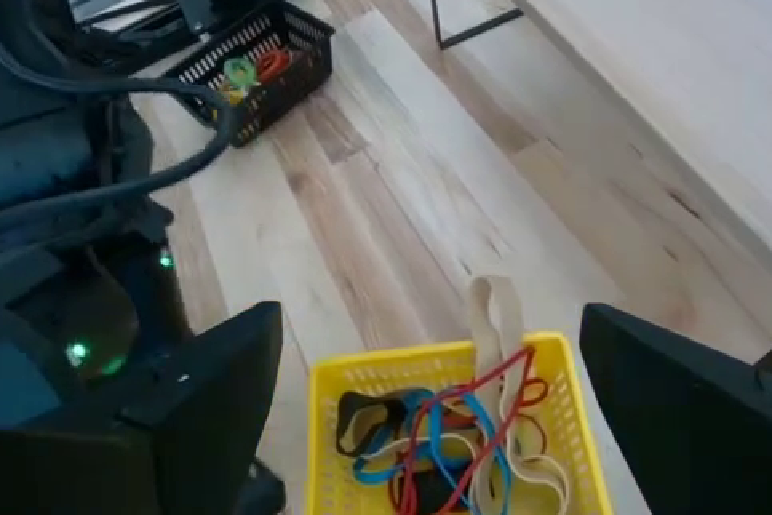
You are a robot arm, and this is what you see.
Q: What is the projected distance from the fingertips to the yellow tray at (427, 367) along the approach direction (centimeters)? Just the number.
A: 17.3
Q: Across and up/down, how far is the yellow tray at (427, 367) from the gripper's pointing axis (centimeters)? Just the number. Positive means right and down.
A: (1.6, 13.2)
